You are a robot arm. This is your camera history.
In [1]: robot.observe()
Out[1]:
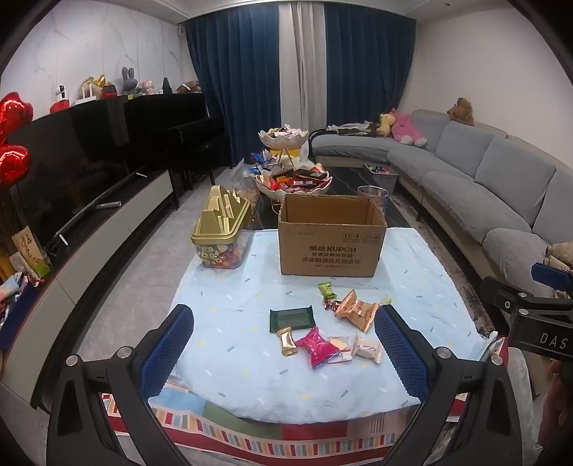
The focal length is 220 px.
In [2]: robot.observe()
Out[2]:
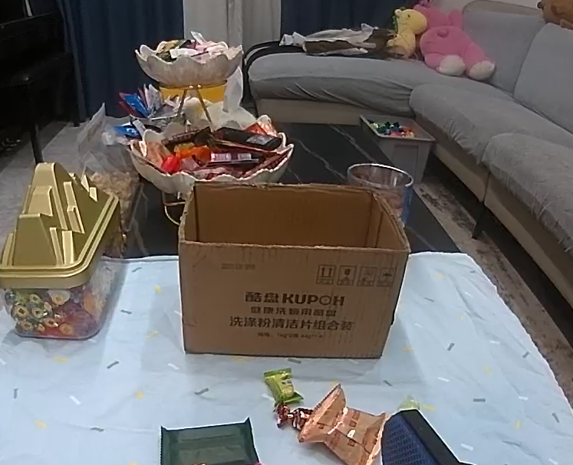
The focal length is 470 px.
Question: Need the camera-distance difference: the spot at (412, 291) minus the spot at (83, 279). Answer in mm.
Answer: 174 mm

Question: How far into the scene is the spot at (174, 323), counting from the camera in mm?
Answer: 559 mm

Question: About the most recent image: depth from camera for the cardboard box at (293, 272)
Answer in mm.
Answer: 464 mm

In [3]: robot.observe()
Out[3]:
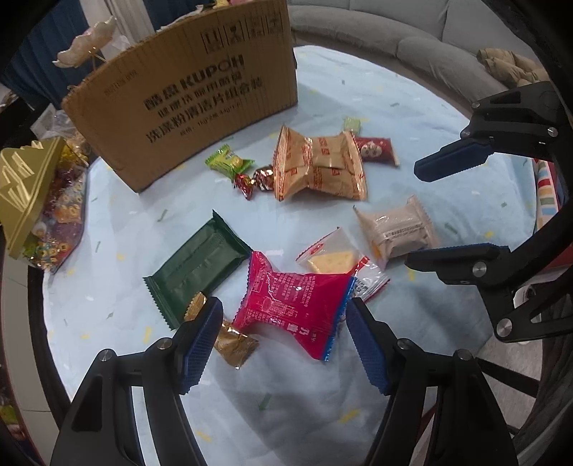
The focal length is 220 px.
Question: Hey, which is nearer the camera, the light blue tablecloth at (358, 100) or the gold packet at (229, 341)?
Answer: the gold packet

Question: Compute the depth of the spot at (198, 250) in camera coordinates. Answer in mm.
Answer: 166 mm

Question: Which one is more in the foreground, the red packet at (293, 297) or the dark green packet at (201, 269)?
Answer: the red packet

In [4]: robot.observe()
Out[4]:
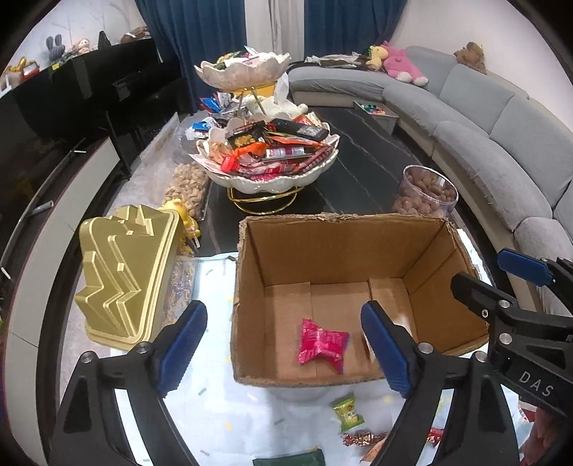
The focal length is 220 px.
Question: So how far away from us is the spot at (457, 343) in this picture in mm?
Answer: 172 mm

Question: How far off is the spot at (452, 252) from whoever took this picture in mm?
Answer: 196 mm

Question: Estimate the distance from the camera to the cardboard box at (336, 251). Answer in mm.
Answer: 250 mm

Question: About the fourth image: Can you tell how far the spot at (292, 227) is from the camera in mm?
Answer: 216 mm

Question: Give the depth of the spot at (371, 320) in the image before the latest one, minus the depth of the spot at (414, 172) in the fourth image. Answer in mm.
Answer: -204 mm

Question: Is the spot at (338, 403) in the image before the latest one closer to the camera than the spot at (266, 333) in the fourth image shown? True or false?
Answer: true

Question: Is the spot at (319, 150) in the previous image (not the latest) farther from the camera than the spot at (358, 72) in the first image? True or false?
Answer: false

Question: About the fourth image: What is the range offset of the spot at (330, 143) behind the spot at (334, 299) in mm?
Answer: 69 mm

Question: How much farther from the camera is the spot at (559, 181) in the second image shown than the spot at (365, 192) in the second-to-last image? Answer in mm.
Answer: 964 mm

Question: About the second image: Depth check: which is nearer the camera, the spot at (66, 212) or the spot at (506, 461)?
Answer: the spot at (506, 461)

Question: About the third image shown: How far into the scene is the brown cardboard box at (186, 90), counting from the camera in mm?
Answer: 154 mm

